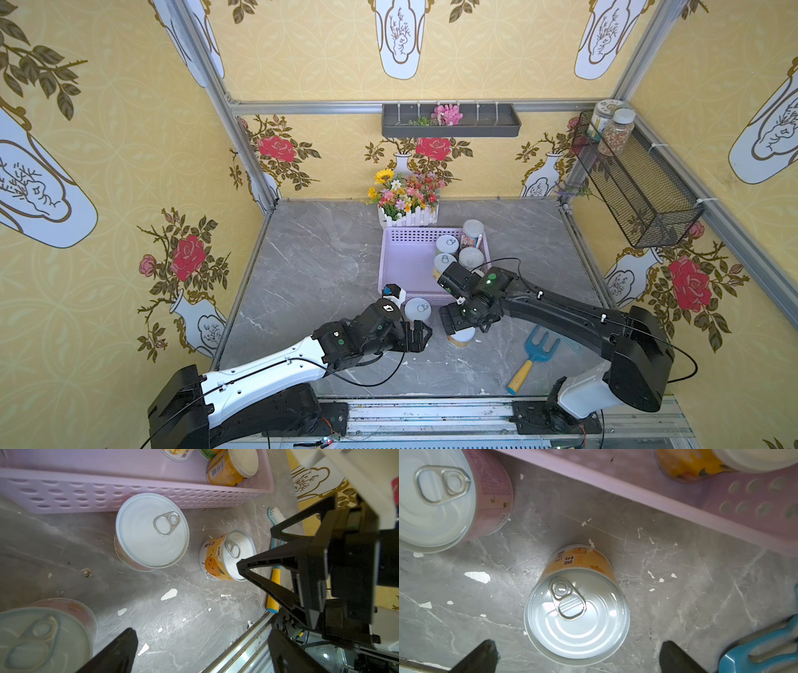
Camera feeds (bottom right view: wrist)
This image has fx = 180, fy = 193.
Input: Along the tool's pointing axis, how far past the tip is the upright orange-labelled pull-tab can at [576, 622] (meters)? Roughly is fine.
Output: 0.03
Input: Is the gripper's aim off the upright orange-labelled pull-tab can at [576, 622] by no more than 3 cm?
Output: Yes
